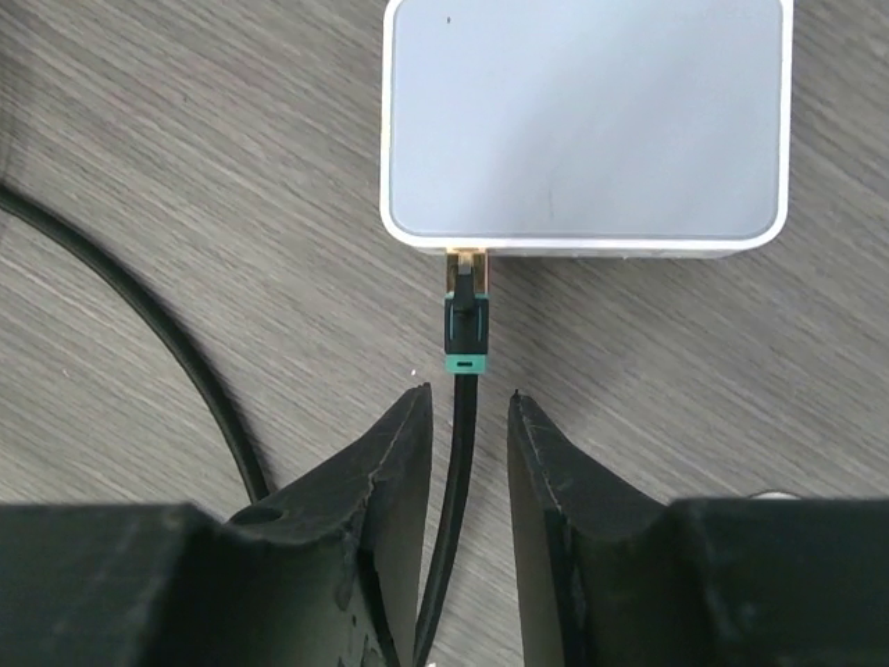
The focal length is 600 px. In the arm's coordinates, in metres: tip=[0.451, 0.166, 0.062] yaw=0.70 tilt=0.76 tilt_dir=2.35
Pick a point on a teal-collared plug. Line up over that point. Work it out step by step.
Teal-collared plug: pixel (466, 302)
Going straight down, the gripper lands at: (470, 387)
Gap right in the image ≈ -0.001 m
Gap up in the image ≈ 0.023 m
Image right, in the arm's axes = (cos(yaw), sin(yaw)) = (cos(0.70), sin(0.70)) = (0.765, 0.644)
Image up, in the arm's axes = (-sin(yaw), cos(yaw)) = (-0.644, 0.765)
Move = gap right * image right + gap up * image up = -0.001 * (0.765, 0.644) + 0.023 * (-0.644, 0.765) = (-0.016, 0.017) m
Target = tip + move = (0.451, 0.166) + (-0.016, 0.017) = (0.435, 0.183) m
Distance to move = sqrt((-0.016)^2 + 0.017^2) = 0.023 m
Already lined up (within 0.02 m)? 0.023 >= 0.02, so no
